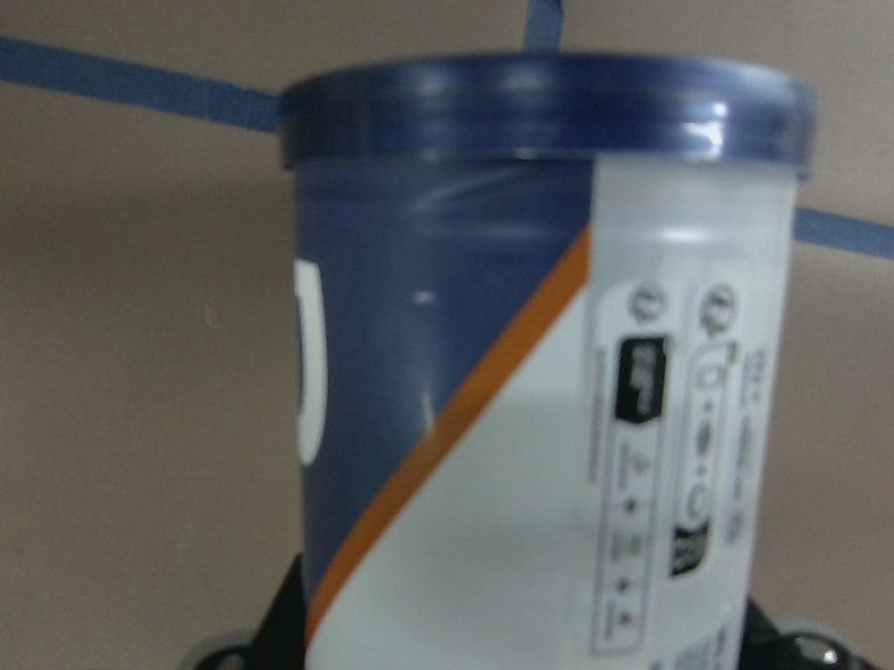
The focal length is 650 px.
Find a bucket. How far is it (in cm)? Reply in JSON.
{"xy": [545, 240], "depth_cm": 7.4}
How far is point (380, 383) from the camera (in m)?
0.083
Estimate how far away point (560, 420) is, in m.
0.077
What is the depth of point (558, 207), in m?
0.074
